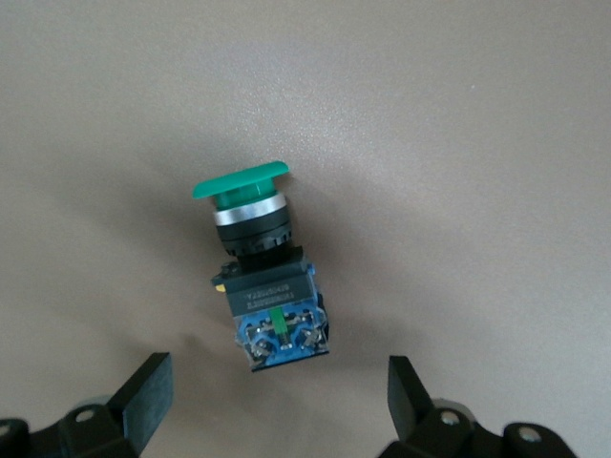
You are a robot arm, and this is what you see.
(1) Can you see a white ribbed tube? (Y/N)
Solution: N
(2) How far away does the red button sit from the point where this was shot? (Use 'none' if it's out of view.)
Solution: none
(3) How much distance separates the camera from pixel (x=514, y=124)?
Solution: 6.4in
